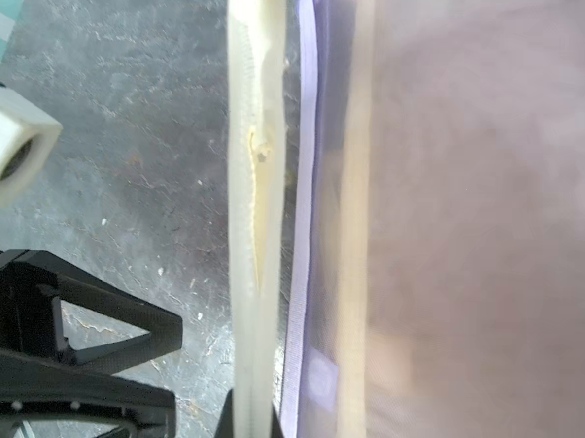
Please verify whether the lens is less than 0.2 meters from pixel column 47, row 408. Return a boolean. True
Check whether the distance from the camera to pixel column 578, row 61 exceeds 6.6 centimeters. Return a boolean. True
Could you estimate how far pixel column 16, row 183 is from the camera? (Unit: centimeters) 10.5 centimeters
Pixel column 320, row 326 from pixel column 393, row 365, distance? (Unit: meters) 0.035 meters
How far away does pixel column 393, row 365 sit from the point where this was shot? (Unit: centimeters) 12.5 centimeters
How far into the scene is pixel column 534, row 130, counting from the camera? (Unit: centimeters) 10.6 centimeters
